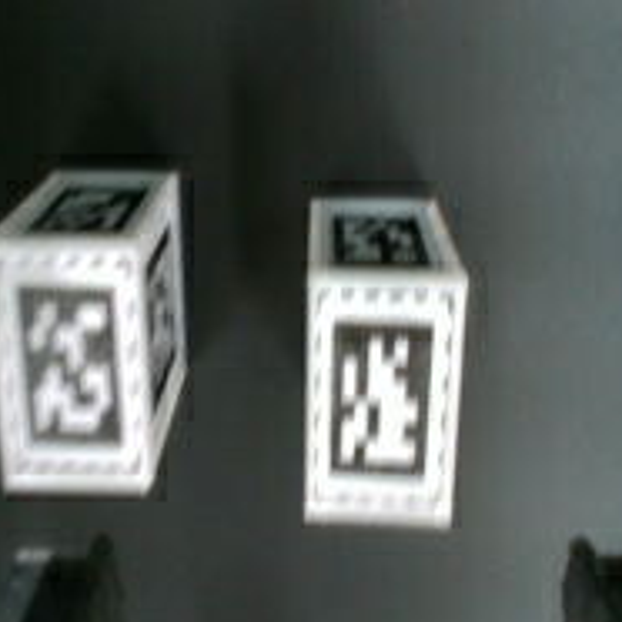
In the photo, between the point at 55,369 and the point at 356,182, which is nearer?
the point at 55,369

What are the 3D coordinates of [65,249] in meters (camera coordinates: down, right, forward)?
(-0.007, -0.048, 0.102)

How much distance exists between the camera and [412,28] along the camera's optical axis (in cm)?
12.4

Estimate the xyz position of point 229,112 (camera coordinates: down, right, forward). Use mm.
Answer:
(-27, -20, 128)

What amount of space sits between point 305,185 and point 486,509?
0.238ft

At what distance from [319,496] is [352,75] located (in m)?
0.056

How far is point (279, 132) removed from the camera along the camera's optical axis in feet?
0.422

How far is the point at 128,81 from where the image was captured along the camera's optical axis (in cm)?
12.7

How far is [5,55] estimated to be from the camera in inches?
4.93

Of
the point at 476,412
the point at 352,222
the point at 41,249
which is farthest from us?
the point at 476,412

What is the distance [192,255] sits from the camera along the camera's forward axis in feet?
0.443

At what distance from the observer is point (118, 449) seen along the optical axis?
111 mm

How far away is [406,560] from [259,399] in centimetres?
5.0

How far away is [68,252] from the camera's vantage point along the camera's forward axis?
0.337 ft

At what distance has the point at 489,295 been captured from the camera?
0.137 meters

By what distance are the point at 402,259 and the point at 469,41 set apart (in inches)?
1.45

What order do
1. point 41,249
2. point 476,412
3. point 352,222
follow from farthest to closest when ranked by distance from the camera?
point 476,412 > point 352,222 > point 41,249

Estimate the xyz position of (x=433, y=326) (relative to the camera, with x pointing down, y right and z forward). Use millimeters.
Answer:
(2, 24, 105)

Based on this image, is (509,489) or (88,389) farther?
(509,489)

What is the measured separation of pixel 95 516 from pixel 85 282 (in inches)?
2.41

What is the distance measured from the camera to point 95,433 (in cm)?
11.0

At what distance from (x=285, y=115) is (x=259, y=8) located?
0.050 ft
